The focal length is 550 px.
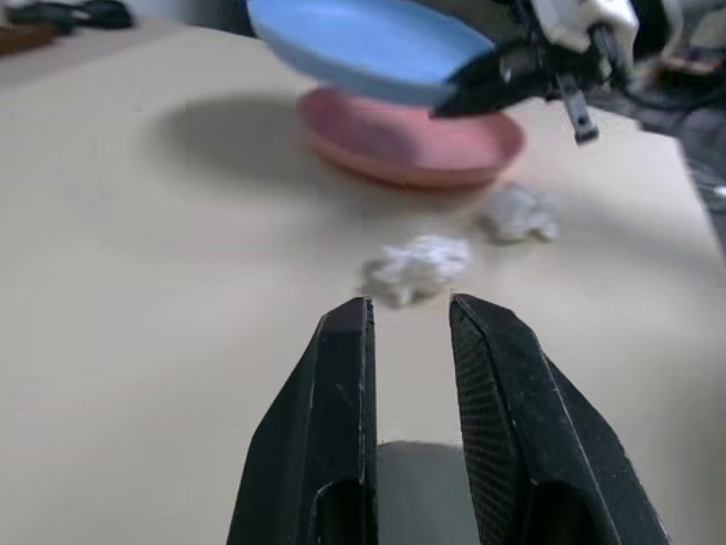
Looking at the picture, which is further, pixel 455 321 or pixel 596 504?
pixel 455 321

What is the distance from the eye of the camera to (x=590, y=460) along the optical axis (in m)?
0.061

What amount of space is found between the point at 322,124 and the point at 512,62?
170 millimetres

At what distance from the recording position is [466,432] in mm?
84

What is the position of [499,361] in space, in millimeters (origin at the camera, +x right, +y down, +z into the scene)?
(19, 12, 73)

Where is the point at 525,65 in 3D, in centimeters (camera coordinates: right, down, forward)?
(9.6, -12.2, 31.5)

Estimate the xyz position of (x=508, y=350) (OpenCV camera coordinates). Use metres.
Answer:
(0.020, 0.011, 0.075)

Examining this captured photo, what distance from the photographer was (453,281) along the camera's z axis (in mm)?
312

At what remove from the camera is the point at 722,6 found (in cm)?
30.6

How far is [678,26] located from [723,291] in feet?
0.546

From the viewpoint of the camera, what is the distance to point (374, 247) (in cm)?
33.1

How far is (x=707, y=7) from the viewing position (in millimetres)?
303

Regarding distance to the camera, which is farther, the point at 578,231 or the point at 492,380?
the point at 578,231

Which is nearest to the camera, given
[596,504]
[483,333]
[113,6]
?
[596,504]

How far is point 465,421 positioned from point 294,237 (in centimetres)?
25.5

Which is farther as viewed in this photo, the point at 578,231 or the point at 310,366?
the point at 578,231

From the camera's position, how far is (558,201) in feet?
1.334

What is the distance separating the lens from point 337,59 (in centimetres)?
31.5

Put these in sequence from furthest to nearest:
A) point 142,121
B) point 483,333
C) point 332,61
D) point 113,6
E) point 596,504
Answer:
point 113,6 → point 142,121 → point 332,61 → point 483,333 → point 596,504

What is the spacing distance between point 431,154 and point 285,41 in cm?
15.1

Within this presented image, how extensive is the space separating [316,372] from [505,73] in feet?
0.969

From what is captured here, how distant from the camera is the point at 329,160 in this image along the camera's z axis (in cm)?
41.7

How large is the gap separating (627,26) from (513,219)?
0.130 meters
